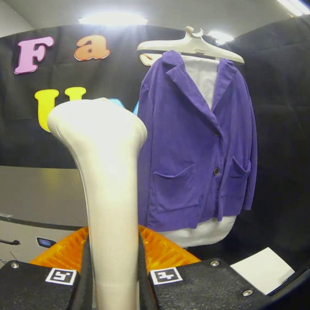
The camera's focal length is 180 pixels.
[request] Quick one: depth of point x=20, y=267? Reply in plain English.
[reply] Estimated at 5.1 cm.
[request] Tell me the distance from the viewpoint to the garment steamer at x=106, y=176. Reply in plain English.
[reply] Estimated at 11.5 cm.
[request] What's the camera's distance to point x=238, y=120? Reply in plain English.
[reply] About 50.1 cm from the camera.
[request] what depth is point x=135, y=102 at
Reply in plain English.
[reply] It's 100.6 cm away.
[request] From where this photo was taken, how far away is point x=235, y=71? Reply in plain English.
[reply] Its depth is about 47.1 cm.
[request] Point x=85, y=163 is it farther from camera than point x=191, y=102? Return a boolean.
[reply] False
